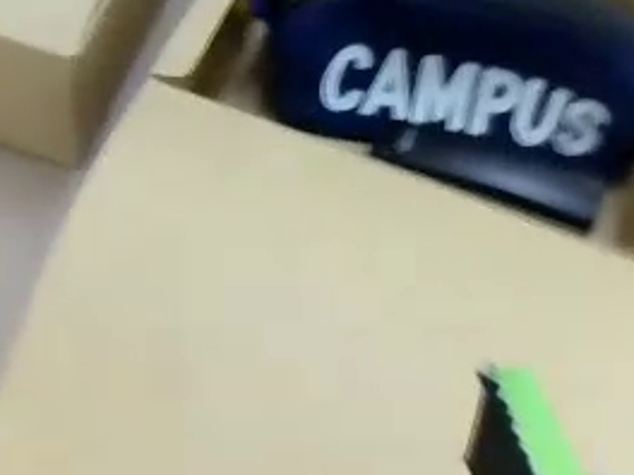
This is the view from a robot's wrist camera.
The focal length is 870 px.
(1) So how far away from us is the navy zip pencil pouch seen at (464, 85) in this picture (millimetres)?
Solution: About 433 mm.
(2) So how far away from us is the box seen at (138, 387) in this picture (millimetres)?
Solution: About 284 mm.
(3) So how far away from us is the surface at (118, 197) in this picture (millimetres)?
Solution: About 311 mm.
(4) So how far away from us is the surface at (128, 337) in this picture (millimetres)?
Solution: About 290 mm.
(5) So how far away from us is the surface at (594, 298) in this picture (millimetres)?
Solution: About 328 mm.
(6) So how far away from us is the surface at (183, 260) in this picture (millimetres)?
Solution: About 306 mm.
